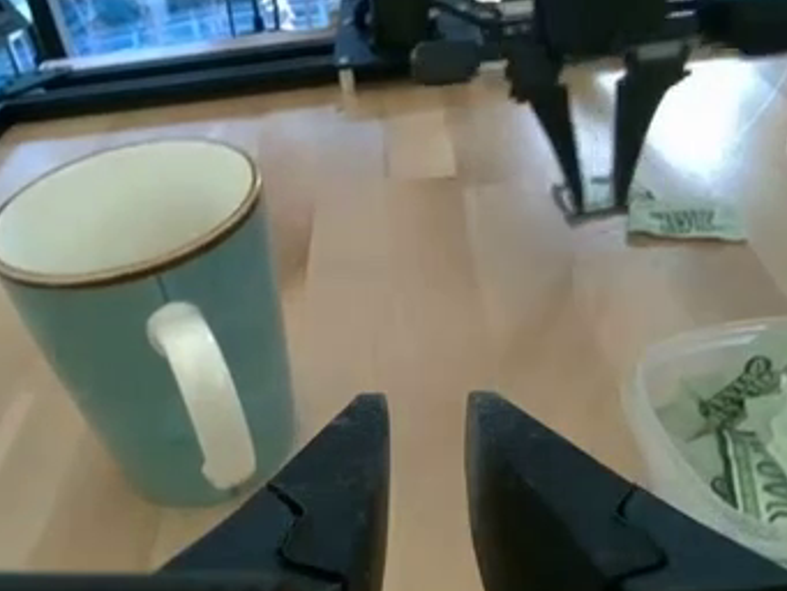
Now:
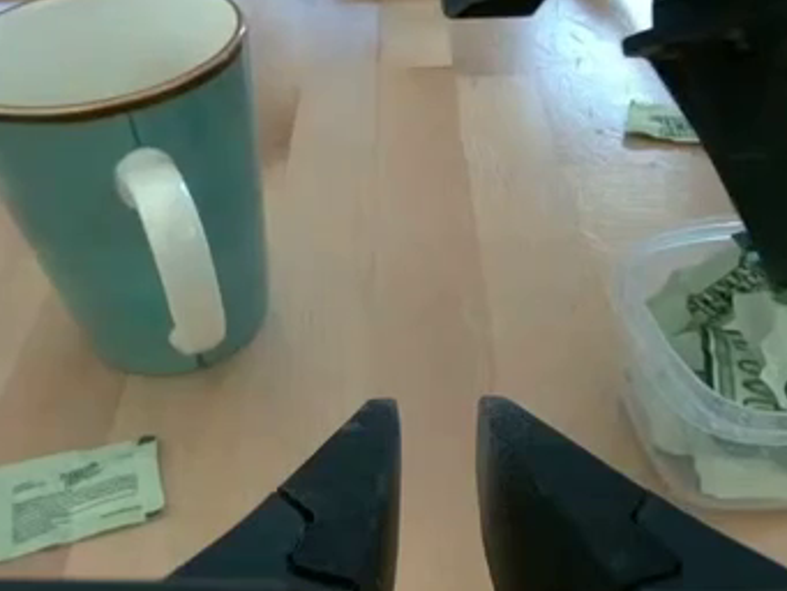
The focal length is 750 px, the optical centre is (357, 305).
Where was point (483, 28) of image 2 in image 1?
[484, 136]
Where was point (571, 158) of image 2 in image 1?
[577, 261]
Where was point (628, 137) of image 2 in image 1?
[631, 236]
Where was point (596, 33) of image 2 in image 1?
[593, 134]
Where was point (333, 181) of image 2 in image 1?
[350, 298]
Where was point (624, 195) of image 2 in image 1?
[631, 295]
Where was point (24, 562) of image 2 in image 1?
out of view
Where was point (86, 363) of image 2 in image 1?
[123, 496]
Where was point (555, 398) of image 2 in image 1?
hidden
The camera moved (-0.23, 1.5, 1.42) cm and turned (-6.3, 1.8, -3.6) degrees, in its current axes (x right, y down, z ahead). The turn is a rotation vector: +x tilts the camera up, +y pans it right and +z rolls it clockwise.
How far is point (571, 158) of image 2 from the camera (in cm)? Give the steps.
Match in image 1: (577, 261)
Lens distortion: small
Corrected for the turn = (577, 261) rotated by (6.3, -1.8, 3.6) degrees = (559, 191)
Disparity in y = 191 - 158 = 33 px
Pixels from centre = 191 - 305 = -114 px
Depth = (focal length * move down - pixels from centre * move ahead) / disparity = (750 * 1.5 - (-114) * 1.42) / 33 = (1125 - (-161.88)) / 33 = 1286.88 / 33 = 39.0 cm
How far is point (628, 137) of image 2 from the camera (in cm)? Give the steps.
Match in image 1: (631, 236)
Lens distortion: small
Corrected for the turn = (631, 236) rotated by (6.3, -1.8, 3.6) degrees = (615, 170)
Disparity in y = 170 - 137 = 33 px
Pixels from centre = 170 - 305 = -135 px
Depth = (focal length * move down - pixels from centre * move ahead) / disparity = (750 * 1.5 - (-135) * 1.42) / 33 = (1125 - (-191.7)) / 33 = 1316.7 / 33 = 39.9 cm
